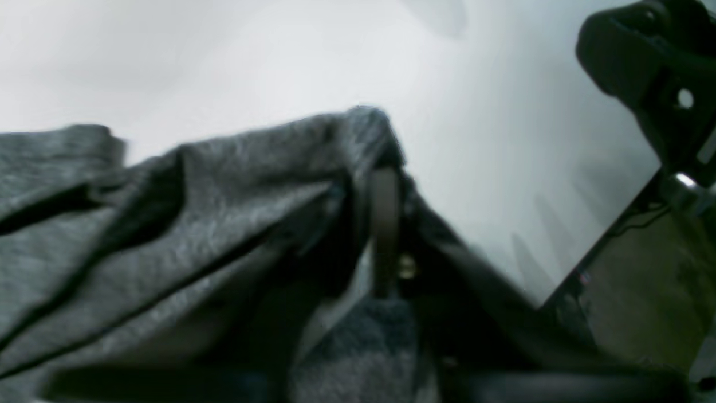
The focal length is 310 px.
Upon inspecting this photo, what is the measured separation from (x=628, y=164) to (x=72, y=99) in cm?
45.7

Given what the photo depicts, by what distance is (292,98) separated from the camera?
23.1 cm

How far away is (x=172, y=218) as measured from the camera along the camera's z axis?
0.589 ft

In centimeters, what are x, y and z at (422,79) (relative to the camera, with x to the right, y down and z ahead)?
(5.5, -10.4, 26.7)

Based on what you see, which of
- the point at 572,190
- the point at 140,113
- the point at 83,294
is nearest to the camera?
the point at 83,294

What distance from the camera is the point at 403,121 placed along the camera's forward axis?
0.250m

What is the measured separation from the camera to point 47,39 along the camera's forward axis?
0.660 feet

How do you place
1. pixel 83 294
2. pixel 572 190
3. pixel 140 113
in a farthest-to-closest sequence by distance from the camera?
pixel 572 190 > pixel 140 113 > pixel 83 294

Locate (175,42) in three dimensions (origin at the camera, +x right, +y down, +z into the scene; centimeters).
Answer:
(-12.8, -11.2, 22.2)

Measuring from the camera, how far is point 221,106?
8.53 inches

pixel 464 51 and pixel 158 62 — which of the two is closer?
pixel 158 62

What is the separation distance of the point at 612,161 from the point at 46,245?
0.433 meters

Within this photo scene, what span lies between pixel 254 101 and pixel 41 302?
0.532ft

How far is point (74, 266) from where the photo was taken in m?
0.159

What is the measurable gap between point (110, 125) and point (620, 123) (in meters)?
0.443

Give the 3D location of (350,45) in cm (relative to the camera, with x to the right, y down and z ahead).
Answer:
(-0.6, -12.8, 25.8)

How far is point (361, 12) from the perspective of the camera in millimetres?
271

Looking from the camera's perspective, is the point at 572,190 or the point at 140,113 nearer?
the point at 140,113

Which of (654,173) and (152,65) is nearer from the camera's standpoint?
(152,65)

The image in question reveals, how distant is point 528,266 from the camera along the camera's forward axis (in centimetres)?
24.0

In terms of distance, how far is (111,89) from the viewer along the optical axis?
0.203 m

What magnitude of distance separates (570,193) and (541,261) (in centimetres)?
7.5

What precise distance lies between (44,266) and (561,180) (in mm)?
362
